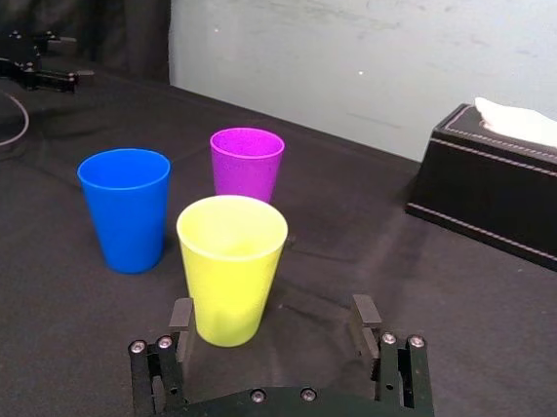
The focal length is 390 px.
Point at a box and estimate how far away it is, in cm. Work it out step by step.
Pixel: (494, 197)
Endpoints: (478, 240), (518, 139)
Span in the image = sqrt((518 - 478)^2 + (240 - 139)^2) = 109 px
Physical span: about 10.0 cm
Distance from the camera = focal length * physical span / span in the image = 390 * 10.0 / 109 = 35.8 cm
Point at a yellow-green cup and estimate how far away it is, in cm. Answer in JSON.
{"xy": [230, 268], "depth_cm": 19.9}
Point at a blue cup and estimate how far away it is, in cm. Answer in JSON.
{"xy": [126, 208], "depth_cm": 25.7}
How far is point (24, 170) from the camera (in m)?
0.424
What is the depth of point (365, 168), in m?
0.496
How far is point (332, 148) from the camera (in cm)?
54.2
